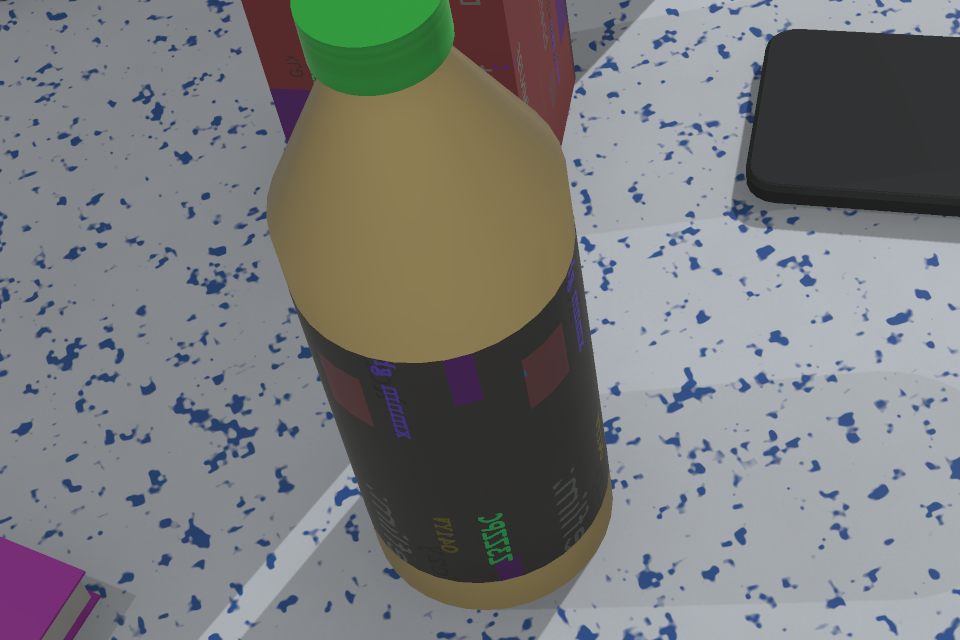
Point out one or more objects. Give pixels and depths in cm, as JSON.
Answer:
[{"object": "bottle", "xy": [443, 305], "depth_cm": 36.5}]

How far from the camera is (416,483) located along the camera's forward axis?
422mm

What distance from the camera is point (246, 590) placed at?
483 mm

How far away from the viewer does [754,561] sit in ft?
1.53

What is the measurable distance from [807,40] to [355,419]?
23.4 cm

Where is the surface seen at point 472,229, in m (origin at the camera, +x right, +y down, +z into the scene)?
(-0.002, -0.018, 0.361)

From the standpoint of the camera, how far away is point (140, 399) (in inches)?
20.75

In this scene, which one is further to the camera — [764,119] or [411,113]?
[764,119]

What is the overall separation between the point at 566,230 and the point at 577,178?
17.6 centimetres

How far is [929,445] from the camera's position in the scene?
1.580 feet

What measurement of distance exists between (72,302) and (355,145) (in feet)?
0.75

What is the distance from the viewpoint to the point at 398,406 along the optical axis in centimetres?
39.6

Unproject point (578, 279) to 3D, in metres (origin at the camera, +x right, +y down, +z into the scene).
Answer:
(0.022, -0.009, 0.402)

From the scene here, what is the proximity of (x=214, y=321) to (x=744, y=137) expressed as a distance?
0.573ft

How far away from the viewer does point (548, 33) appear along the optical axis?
20.87 inches

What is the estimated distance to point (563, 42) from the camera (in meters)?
0.56

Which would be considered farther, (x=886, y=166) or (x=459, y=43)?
(x=886, y=166)

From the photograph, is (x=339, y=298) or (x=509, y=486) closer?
(x=339, y=298)
